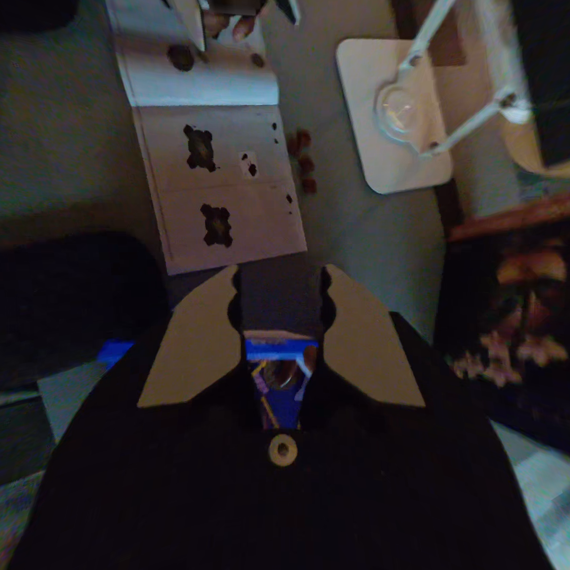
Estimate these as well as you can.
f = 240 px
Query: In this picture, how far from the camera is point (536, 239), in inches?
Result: 11.0
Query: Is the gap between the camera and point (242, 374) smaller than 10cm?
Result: Yes
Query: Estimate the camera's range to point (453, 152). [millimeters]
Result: 401
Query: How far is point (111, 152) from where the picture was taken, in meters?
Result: 0.268
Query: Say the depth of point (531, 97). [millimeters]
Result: 206
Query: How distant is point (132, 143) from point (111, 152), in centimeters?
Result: 2.5
